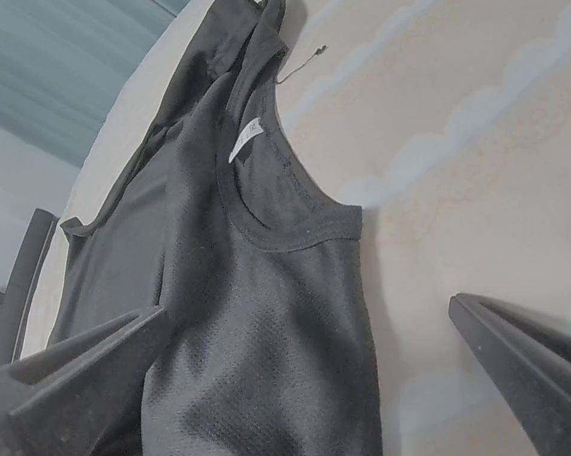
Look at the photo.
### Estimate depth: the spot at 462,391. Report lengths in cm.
7.4 cm.

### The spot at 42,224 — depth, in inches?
77.8 in.

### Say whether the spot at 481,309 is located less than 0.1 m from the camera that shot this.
Yep.

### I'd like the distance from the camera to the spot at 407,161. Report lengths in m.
0.107 m.

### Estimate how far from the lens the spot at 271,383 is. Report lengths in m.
0.110 m.

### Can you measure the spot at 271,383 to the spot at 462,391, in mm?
63 mm.

